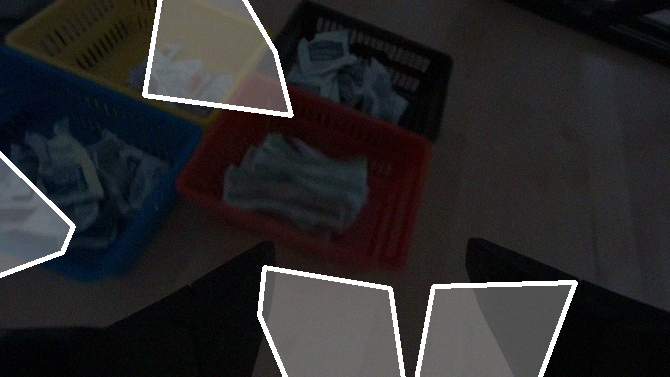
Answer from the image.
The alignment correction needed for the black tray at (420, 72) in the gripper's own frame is 2.8 in to the right and 2.0 in up.
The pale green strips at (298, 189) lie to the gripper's left.
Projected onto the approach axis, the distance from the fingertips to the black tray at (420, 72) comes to 10.2 in.
